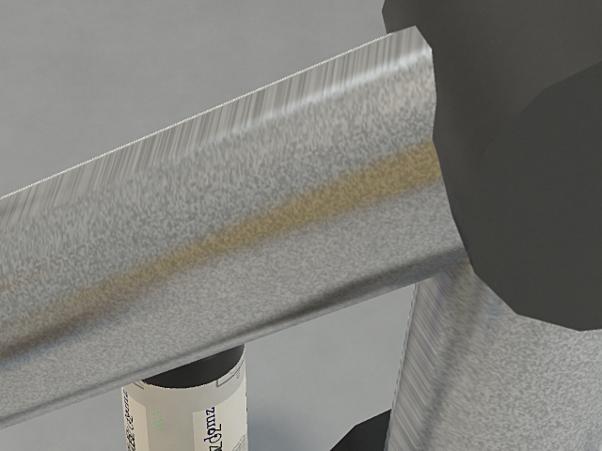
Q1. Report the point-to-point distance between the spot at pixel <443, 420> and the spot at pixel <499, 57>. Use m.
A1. Straight line: 0.158m.

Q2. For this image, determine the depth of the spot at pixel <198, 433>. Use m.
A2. About 0.901m.

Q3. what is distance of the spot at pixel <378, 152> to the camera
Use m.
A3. Roughly 0.537m from the viewpoint.

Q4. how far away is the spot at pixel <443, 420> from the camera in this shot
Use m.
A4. Roughly 0.603m from the viewpoint.

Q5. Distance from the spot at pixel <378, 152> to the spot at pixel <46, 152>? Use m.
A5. I get 0.706m.

